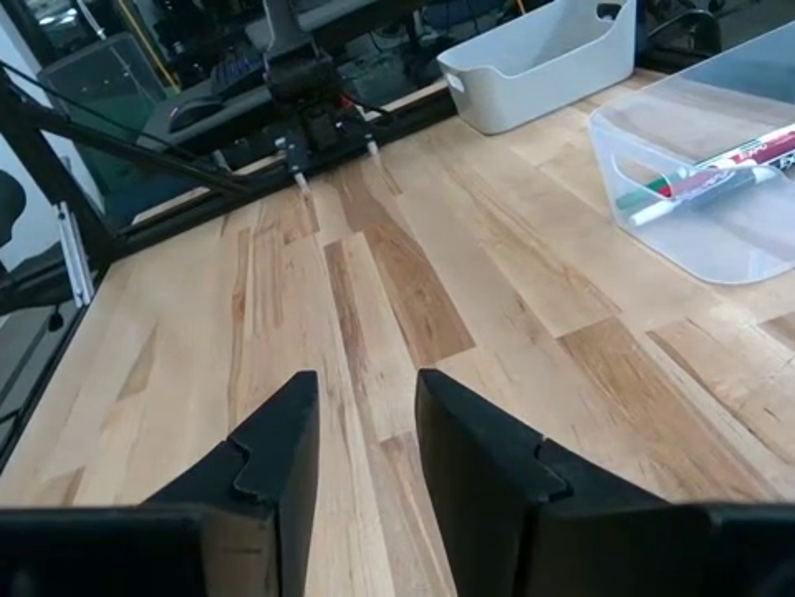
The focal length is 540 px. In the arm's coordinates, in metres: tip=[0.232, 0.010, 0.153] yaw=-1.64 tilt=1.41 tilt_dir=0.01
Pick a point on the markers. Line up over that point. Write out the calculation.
Markers: at (726, 166)
Spot straight below the gripper: below the image
Gap right in the image ≈ 0.234 m
Gap up in the image ≈ 0.292 m
Image right, in the arm's axes = (cos(yaw), sin(yaw)) = (cos(-1.64), sin(-1.64)) = (-0.069, -0.998)
Image up, in the arm's axes = (-sin(yaw), cos(yaw)) = (0.998, -0.069)
Move = gap right × image right + gap up × image up = 0.234 × (-0.069, -0.998) + 0.292 × (0.998, -0.069) = (0.275, -0.254) m
New position = tip + move = (0.232, 0.010) + (0.275, -0.254) = (0.507, -0.244) m
Distance to move = √(0.275² + (-0.254)²) = 0.374 m
Lined up before the move (within 0.02 m)? 0.374 ≥ 0.02, so no
